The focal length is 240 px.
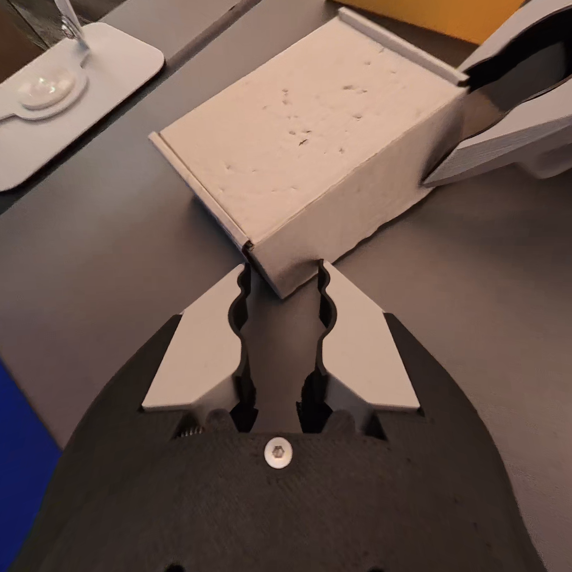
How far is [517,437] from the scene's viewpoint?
0.122 meters

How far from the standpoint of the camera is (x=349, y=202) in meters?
0.133

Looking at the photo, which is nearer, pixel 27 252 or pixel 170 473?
pixel 170 473

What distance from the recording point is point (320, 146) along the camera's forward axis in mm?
130

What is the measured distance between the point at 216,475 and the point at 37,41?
2.871 m

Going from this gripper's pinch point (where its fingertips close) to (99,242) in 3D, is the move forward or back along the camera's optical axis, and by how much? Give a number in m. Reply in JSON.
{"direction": "forward", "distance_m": 0.044}

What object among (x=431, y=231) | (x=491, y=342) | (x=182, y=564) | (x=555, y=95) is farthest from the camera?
(x=431, y=231)

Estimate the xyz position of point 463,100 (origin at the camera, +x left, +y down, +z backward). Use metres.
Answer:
(-0.098, -0.103, -0.132)

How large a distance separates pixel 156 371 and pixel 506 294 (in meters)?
0.188

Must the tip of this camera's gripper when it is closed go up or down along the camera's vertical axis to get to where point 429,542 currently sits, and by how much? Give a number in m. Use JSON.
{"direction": "down", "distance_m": 0.056}

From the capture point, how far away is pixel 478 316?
0.143 meters

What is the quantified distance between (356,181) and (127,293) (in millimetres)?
174

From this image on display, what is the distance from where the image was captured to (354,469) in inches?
1.87

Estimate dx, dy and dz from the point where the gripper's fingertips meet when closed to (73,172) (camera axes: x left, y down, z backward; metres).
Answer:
(0.200, -0.093, -0.074)

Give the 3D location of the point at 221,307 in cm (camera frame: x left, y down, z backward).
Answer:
(2.6, 0.9, -9.7)

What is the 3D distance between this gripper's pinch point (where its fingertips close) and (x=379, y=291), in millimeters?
64

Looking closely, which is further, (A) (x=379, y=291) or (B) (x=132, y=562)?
(A) (x=379, y=291)

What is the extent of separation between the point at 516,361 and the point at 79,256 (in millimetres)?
309

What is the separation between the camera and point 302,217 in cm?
12.1

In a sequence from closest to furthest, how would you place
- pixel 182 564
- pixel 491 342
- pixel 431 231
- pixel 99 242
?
pixel 182 564, pixel 491 342, pixel 431 231, pixel 99 242

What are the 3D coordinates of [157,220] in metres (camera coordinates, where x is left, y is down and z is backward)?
(0.105, -0.053, -0.196)

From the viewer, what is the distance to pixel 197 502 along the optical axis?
0.044 meters

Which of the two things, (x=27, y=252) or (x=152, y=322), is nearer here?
(x=152, y=322)

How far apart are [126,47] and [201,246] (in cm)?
28.8

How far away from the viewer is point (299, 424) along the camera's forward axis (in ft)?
0.449

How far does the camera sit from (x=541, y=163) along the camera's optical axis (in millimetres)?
134

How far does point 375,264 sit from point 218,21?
0.340 metres
